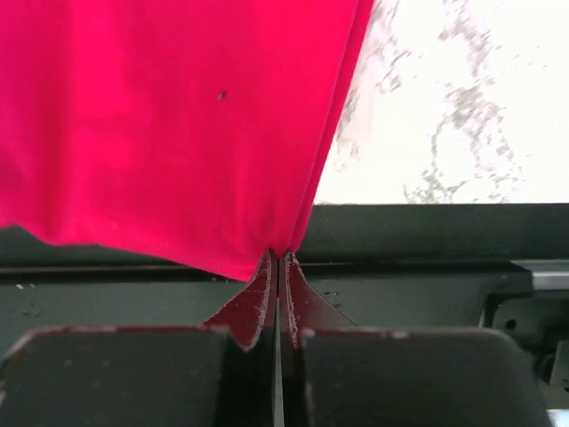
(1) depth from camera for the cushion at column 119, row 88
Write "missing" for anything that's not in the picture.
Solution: missing
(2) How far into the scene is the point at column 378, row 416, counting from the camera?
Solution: Roughly 3 centimeters
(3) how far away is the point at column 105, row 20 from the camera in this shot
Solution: Roughly 15 centimeters
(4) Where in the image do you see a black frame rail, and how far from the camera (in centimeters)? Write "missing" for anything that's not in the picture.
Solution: column 426, row 230, 20 centimeters
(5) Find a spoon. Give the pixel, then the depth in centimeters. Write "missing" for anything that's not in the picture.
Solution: missing
